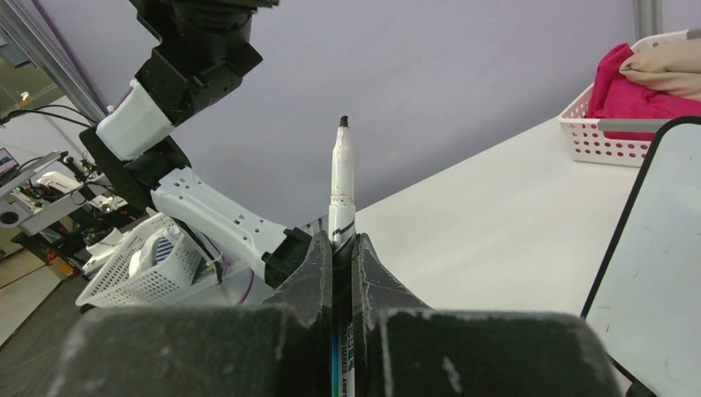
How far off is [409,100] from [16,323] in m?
4.476

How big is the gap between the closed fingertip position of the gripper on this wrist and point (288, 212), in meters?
0.667

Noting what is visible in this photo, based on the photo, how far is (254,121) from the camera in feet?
2.310

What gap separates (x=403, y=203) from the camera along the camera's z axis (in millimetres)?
714

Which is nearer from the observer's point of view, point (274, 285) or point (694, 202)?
point (694, 202)

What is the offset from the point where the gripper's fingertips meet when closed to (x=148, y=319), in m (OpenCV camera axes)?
(-0.017, -0.005, -0.116)

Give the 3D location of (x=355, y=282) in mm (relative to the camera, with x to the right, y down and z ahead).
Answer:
(2, 22, 94)

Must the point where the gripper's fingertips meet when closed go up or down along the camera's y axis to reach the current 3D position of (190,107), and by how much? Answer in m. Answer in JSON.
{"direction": "up", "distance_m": 0.101}

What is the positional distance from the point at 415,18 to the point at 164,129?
1.624 feet

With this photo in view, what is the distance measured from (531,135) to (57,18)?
2.858 ft

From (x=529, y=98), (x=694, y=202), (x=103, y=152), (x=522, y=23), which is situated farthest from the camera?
(x=529, y=98)

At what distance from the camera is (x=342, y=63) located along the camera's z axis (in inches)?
26.55

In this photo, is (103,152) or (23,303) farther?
(23,303)

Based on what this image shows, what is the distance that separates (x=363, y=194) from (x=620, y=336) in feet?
1.828

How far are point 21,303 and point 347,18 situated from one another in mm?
4923

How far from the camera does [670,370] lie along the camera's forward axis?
26.5 centimetres

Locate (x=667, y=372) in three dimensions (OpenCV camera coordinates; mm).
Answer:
(240, 130, 267)

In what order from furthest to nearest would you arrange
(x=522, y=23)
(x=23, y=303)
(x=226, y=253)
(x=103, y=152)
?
(x=23, y=303) > (x=226, y=253) > (x=522, y=23) > (x=103, y=152)

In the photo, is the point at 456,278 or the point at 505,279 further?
the point at 456,278

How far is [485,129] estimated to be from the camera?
0.771 m

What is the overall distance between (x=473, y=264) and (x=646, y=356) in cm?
23.0

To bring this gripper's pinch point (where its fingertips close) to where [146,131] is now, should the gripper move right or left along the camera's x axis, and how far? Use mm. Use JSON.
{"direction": "left", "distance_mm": 224}

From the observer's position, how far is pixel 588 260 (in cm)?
42.3

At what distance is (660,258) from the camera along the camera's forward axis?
273 millimetres

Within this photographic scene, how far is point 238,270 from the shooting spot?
31.12 inches

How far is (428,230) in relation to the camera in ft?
1.990

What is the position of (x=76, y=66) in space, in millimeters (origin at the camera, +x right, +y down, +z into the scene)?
(-478, -234, 622)
